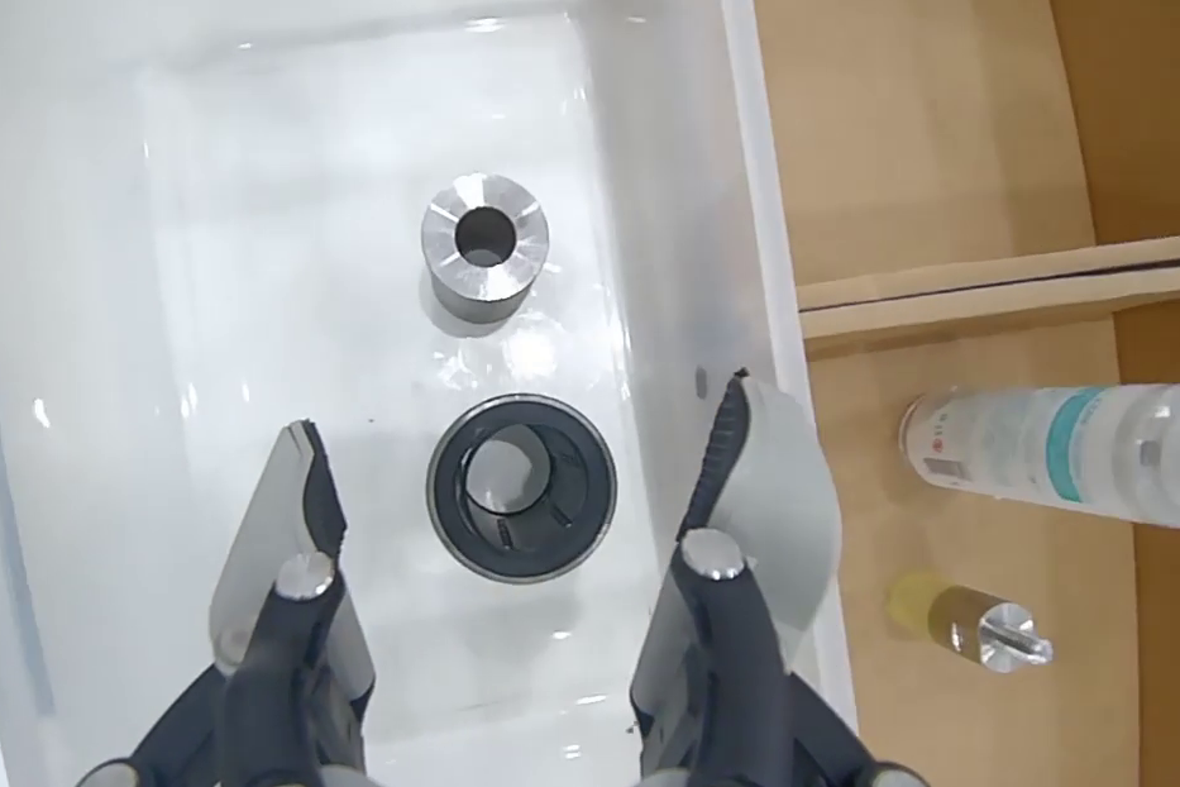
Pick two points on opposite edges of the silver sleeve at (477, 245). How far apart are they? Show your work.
Real size ~ 3.8 cm
Edges: (422, 218), (538, 275)
Apparent size = sqrt((538 - 422)**2 + (275 - 218)**2) = 129 px
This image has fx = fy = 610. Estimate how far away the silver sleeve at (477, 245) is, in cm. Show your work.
Depth = focal length * real size / apparent size = 610 * 3.8 / 129 = 18.0 cm
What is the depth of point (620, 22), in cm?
21.0
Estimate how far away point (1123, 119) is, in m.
0.228
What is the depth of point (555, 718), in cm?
23.8
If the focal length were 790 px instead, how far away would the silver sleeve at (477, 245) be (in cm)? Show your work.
Depth = focal length * real size / apparent size = 790 * 3.8 / 129 = 23.3 cm
